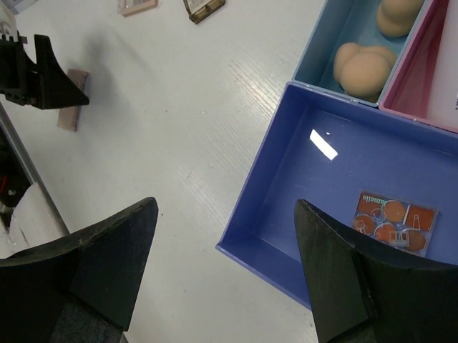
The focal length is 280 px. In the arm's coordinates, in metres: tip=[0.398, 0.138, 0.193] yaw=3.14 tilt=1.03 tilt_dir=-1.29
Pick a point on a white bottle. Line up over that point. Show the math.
White bottle: pixel (442, 106)
Where the gripper would land: (299, 200)
Gap right in the image ≈ 0.124 m
Gap up in the image ≈ 0.073 m
Image right, in the arm's axes = (cos(yaw), sin(yaw)) = (cos(3.14), sin(3.14)) = (-1.000, 0.002)
Image up, in the arm's axes = (-sin(yaw), cos(yaw)) = (-0.002, -1.000)
Move = gap right * image right + gap up * image up = 0.124 * (-1.000, 0.002) + 0.073 * (-0.002, -1.000) = (-0.124, -0.073) m
New position = tip + move = (0.398, 0.138) + (-0.124, -0.073) = (0.274, 0.065) m
Length of the move = sqrt((-0.124)^2 + (-0.073)^2) = 0.144 m
Lined up before moving (within 0.02 m)? 0.144 >= 0.02, so no
